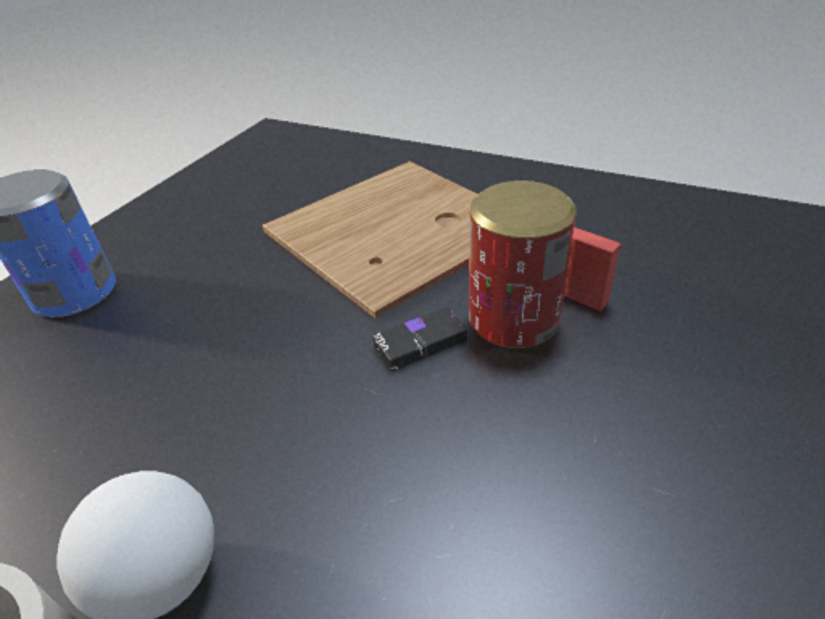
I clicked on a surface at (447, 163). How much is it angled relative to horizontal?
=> approximately 0°
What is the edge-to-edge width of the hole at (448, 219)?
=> approximately 2.7 cm
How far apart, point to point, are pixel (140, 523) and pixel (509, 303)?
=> approximately 26.8 cm
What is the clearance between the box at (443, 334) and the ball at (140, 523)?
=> approximately 16.2 cm
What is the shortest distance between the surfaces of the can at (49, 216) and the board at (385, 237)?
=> approximately 14.8 cm
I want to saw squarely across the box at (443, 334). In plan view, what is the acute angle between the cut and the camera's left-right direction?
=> approximately 65°
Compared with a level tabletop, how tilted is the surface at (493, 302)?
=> approximately 90°
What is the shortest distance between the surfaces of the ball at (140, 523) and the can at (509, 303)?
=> approximately 23.2 cm
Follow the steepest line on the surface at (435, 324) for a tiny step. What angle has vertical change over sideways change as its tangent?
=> approximately 0°
